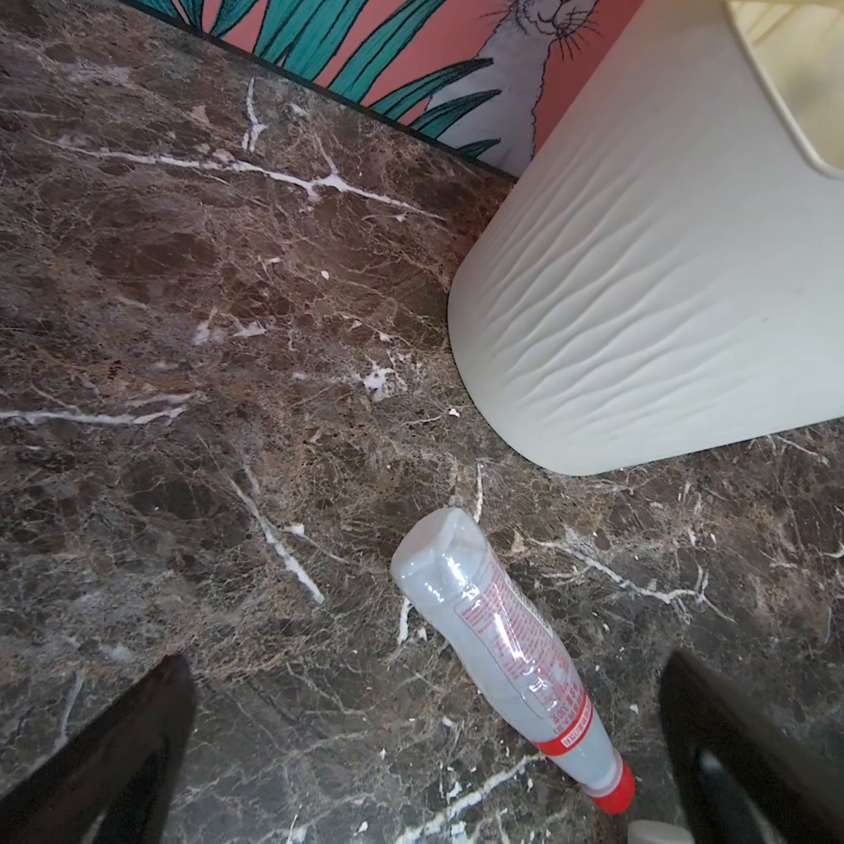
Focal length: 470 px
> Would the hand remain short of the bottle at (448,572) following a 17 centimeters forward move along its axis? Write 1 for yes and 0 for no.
0
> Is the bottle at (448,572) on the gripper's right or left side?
Right
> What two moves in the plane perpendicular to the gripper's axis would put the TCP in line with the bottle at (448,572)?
1.2 centimeters right; 9.6 centimeters down
